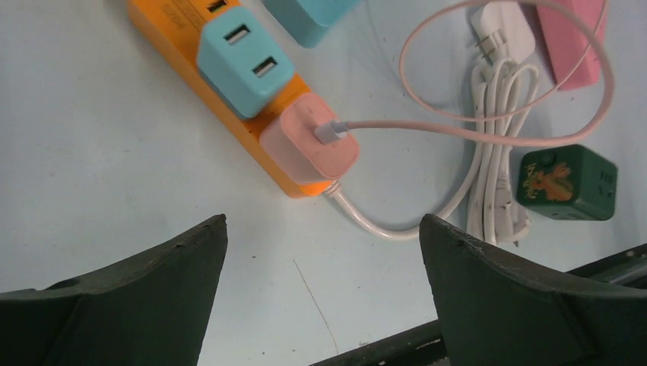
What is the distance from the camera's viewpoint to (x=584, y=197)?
10.68 inches

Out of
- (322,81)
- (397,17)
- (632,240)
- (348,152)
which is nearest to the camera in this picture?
(348,152)

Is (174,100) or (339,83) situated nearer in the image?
(174,100)

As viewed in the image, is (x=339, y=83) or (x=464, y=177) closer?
(x=339, y=83)

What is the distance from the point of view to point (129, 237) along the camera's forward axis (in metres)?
0.18

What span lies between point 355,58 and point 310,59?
0.04 meters

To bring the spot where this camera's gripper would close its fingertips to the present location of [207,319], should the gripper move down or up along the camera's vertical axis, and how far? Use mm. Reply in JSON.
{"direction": "down", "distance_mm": 33}

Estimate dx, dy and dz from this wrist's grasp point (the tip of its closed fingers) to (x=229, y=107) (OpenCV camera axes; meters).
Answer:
(-0.052, -0.061, 0.032)

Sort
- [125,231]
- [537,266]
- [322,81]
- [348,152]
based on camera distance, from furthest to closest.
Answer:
[322,81], [125,231], [348,152], [537,266]

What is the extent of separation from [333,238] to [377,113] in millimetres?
105

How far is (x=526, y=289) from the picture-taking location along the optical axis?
71 mm

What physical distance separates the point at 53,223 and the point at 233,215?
0.09 m

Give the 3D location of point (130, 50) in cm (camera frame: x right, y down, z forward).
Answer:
(-11.6, -7.9, 19.3)

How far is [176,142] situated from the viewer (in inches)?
7.86

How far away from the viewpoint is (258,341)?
0.687ft

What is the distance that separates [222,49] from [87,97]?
0.326 ft

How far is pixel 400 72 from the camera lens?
27.3 centimetres

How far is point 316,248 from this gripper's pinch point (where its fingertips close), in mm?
86

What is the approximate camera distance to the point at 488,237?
26.7 cm

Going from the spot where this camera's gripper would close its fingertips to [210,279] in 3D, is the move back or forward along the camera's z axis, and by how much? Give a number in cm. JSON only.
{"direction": "back", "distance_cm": 2.1}

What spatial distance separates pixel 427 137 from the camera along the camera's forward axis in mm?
281

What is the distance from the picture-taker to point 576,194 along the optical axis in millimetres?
271

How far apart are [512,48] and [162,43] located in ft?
1.01

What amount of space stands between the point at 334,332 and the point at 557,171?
238 millimetres

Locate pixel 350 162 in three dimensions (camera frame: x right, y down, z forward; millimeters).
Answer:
(12, -11, 165)

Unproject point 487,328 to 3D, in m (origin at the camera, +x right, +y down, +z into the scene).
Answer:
(0.044, 0.039, 0.088)

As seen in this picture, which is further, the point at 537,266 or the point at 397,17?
the point at 397,17
